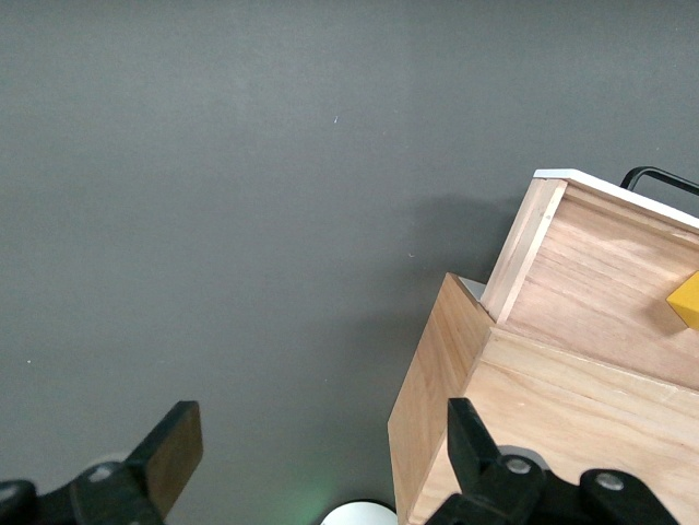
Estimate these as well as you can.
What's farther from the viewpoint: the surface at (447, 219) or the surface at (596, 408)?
surface at (447, 219)
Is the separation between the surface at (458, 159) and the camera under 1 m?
Yes
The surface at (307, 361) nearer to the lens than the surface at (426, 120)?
No
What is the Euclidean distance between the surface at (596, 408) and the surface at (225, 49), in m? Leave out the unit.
0.581
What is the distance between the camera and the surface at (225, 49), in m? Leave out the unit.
0.524
